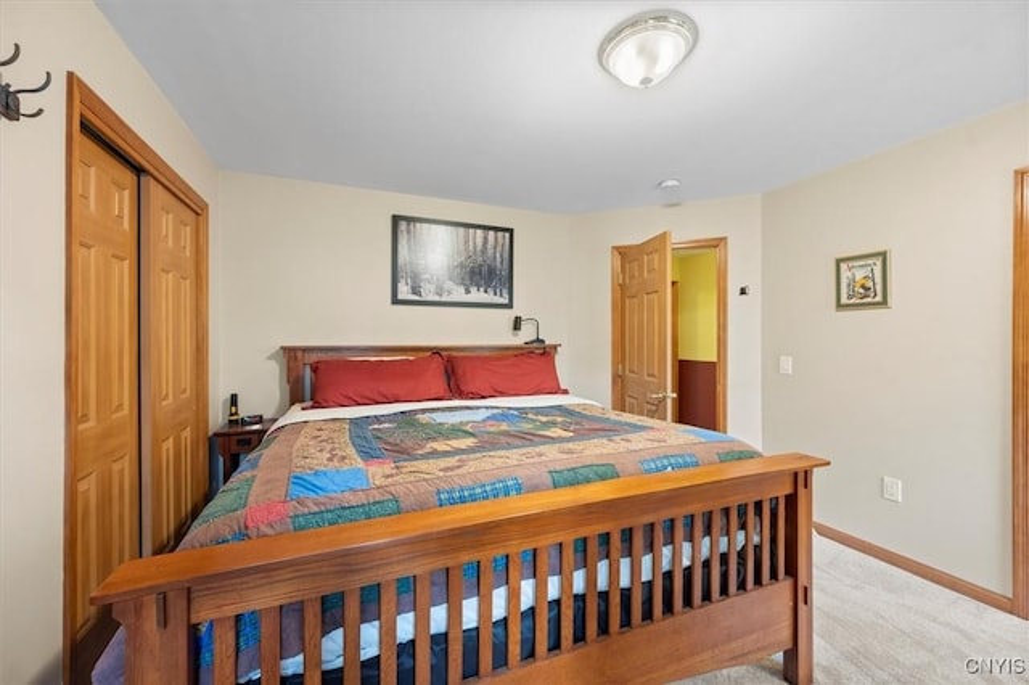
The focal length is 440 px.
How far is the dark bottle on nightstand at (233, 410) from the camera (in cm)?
288.6
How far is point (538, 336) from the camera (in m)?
3.79
